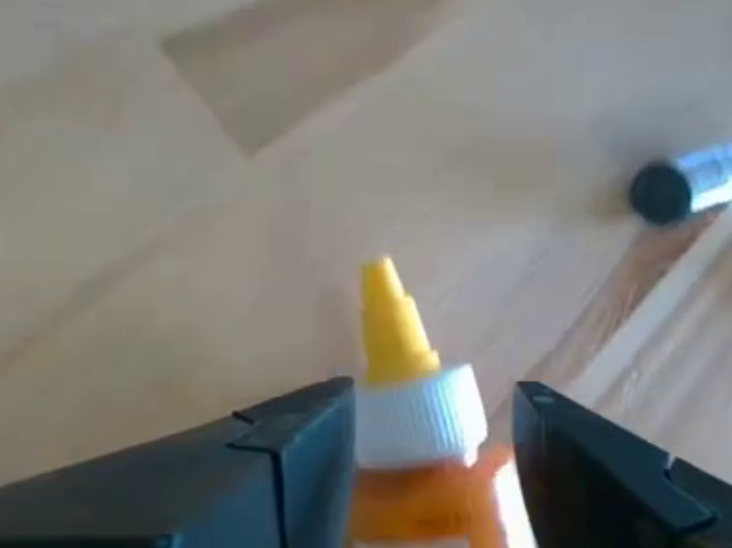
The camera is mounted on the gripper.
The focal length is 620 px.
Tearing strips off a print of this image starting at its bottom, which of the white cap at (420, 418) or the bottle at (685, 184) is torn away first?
The white cap
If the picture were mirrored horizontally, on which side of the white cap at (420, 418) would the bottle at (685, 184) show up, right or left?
Left
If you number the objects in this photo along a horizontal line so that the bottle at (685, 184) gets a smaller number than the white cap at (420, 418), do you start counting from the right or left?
Right
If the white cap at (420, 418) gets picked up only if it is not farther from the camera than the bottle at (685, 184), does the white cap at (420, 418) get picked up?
Yes
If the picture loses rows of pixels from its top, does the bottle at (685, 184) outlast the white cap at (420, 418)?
No
